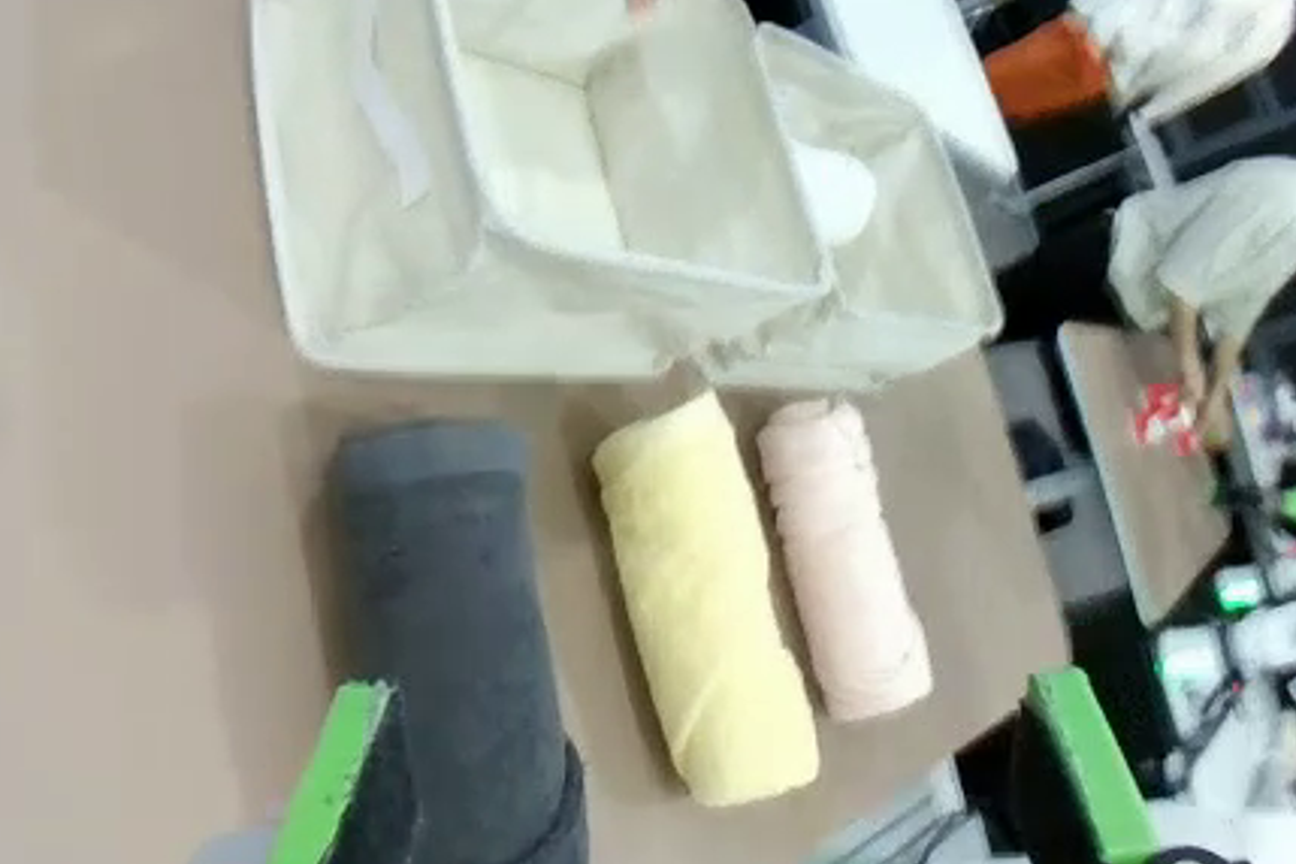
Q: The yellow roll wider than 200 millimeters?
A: nope
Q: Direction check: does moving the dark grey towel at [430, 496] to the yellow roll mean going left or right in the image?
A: right
